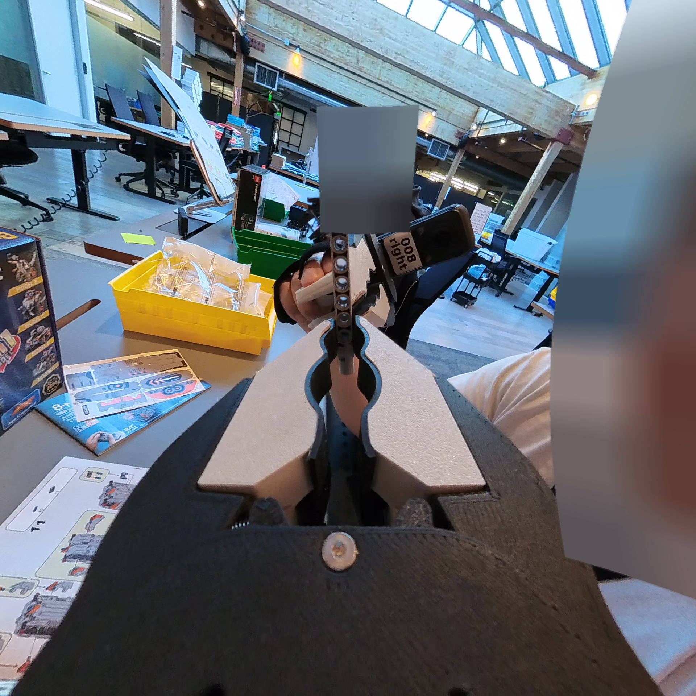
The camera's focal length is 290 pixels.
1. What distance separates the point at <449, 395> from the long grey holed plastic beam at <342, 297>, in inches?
2.5
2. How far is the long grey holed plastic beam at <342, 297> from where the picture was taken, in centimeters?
12.9
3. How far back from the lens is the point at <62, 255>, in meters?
2.007
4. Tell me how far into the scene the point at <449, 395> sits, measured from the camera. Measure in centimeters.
8.8
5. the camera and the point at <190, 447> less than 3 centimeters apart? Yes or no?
no
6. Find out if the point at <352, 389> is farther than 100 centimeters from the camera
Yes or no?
no
